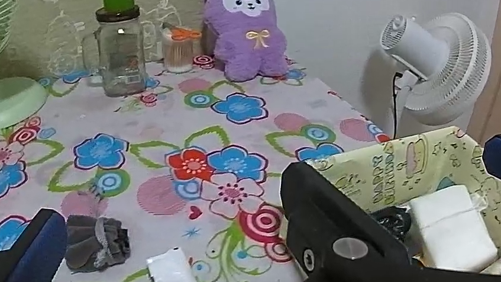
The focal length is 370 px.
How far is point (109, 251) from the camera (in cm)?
28.9
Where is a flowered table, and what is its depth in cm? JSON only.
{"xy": [141, 147], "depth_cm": 46.7}
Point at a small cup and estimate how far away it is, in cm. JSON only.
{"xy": [179, 50], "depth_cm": 65.4}
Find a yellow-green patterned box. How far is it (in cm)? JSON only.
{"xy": [426, 165], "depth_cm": 31.3}
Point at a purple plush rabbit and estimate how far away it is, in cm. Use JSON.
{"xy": [248, 24], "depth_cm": 62.6}
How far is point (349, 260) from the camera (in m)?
0.061
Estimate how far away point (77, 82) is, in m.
0.649
